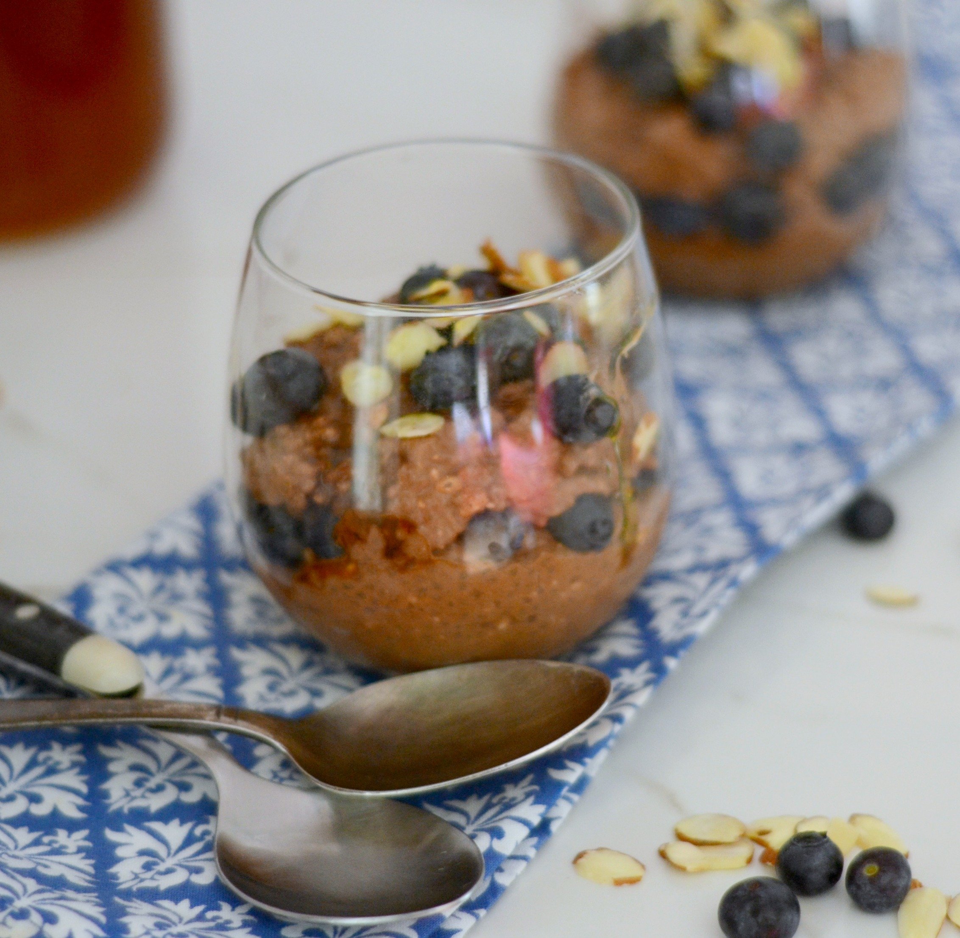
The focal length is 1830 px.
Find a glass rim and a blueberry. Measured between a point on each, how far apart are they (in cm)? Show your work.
Glass rim: at (461, 307), depth ≈ 32.3 cm
Blueberry: at (277, 390), depth ≈ 34.2 cm
Gap in the image plane ≈ 3.7 cm
Depth gap = 34.2 − 32.3 = 1.9 cm
Straight-line distance = √(gap in the image plane² + depth gap²) = √(3.7² + 1.9²) = 4.2 cm
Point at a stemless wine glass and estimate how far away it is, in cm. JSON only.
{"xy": [449, 402], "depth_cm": 33.1}
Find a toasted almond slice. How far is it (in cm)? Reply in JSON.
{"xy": [707, 855], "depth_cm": 32.6}
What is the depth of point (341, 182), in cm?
38.4
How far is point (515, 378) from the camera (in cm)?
33.2
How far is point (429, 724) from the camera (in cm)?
34.1
